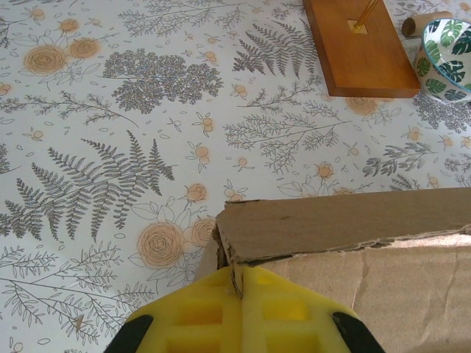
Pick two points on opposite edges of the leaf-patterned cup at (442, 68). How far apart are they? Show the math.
Physical span: about 10.9 cm
Endpoints: (442, 18), (442, 101)
Span in pixels = 101 - 18 = 83 px
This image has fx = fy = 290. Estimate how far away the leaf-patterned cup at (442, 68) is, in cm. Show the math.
Distance = focal length * physical span / span in pixels = 290 * 10.9 / 83 = 38.1 cm
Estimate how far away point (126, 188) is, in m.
0.27
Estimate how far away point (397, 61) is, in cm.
37.3
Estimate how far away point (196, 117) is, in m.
0.31
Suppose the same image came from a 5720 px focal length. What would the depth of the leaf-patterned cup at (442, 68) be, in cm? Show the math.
Distance = focal length * physical span / span in pixels = 5720 * 10.9 / 83 = 751.2 cm
